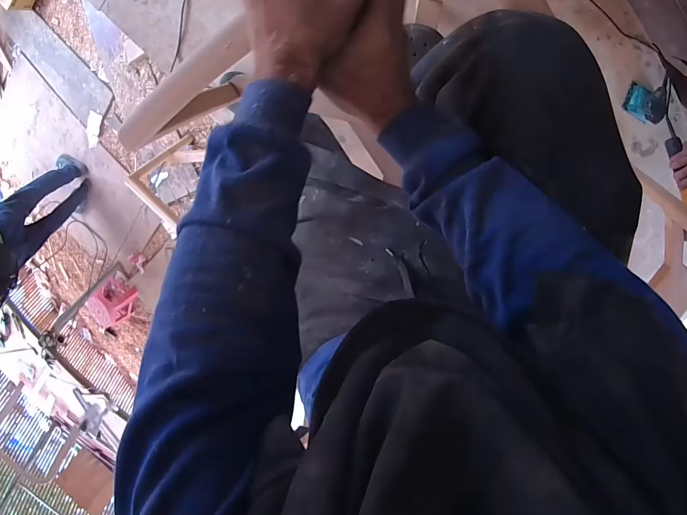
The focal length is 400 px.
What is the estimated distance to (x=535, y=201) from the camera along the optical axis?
0.294m

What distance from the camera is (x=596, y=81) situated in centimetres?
26.4

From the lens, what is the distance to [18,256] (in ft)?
4.684

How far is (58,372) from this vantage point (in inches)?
67.23

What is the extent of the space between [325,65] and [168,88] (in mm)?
241

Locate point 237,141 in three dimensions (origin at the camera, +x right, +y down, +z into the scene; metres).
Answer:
(-0.070, -0.076, 0.251)

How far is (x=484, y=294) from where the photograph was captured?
0.313 meters

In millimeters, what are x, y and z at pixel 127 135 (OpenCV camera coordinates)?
(-288, -161, 462)

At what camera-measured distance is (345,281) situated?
1.794 feet

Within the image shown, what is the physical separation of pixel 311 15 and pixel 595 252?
10.91 inches

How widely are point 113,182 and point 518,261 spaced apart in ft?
7.993

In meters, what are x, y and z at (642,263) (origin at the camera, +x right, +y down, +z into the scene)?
(1.150, 0.018, 1.243)

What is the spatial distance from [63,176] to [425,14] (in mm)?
2134

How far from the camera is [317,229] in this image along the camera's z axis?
640 mm

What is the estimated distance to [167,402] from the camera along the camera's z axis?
0.210m

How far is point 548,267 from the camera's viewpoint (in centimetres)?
26.8

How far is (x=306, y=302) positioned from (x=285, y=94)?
0.358 meters

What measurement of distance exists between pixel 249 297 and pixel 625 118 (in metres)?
1.262
